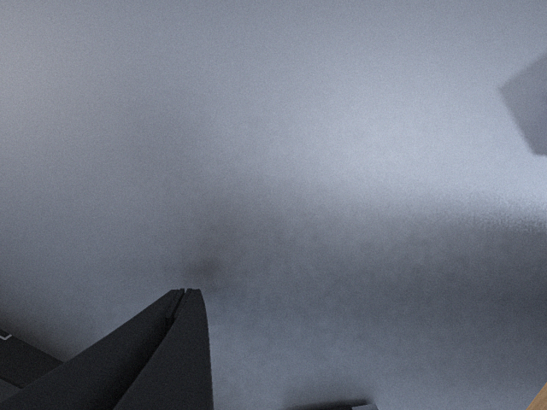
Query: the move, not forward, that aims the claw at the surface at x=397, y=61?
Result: Right 8.5 cm; up 9.5 cm
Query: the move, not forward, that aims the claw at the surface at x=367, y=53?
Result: Right 7.3 cm; up 9.8 cm
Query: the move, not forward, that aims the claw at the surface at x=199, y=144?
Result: Right 0.5 cm; up 6.3 cm
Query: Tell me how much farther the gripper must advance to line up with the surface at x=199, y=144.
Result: 1.6 cm
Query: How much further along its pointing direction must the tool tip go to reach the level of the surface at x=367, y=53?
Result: 2.0 cm
